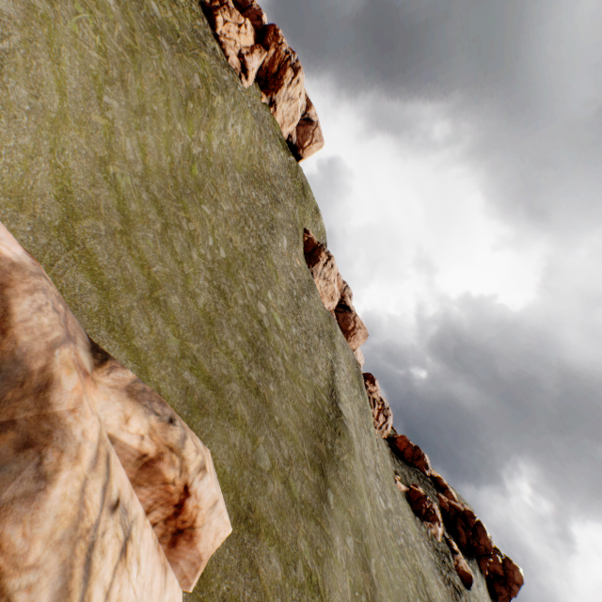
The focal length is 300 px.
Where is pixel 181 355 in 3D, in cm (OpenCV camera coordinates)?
(-547, 247, 1373)

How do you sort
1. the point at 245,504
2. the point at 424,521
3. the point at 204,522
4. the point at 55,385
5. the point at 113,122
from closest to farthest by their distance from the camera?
the point at 55,385 → the point at 204,522 → the point at 245,504 → the point at 113,122 → the point at 424,521

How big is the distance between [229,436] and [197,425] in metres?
2.03

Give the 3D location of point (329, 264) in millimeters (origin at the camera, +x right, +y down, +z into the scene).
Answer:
(5564, -7023, 58375)

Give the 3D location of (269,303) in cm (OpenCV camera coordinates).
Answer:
(-292, 22, 2789)

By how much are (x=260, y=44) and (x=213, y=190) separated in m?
50.6

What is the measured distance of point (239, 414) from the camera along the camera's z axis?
15242 millimetres

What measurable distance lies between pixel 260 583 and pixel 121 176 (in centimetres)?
1766

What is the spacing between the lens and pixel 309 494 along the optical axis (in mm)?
16656

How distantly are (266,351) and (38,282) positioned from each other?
17608 millimetres

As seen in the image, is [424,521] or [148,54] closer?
[148,54]

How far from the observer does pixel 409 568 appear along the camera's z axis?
28.6 metres

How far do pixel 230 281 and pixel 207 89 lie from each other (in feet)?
56.5

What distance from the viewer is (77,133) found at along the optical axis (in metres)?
11.6

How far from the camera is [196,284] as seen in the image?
58.7 ft

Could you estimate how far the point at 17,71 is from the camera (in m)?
8.66

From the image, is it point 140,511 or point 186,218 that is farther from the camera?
point 186,218

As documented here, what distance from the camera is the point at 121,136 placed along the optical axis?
1459 centimetres

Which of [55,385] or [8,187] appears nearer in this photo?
[55,385]

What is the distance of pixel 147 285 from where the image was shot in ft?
44.4

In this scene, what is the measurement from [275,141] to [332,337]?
41000mm

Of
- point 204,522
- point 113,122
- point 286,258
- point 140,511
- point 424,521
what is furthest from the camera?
point 424,521

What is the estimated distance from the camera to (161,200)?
1734cm
